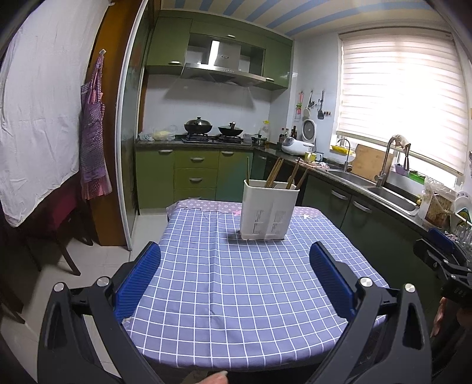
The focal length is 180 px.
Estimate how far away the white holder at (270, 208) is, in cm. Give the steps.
True span: about 14.2 cm
Opposite edges: (241, 208), (292, 213)
Span in pixels = sqrt((292 - 241)^2 + (213 - 208)^2) = 51 px
Distance = focal length * true span / span in pixels = 180 * 14.2 / 51 = 50.1 cm
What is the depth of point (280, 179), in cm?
157.8
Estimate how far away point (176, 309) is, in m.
0.265
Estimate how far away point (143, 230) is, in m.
1.605
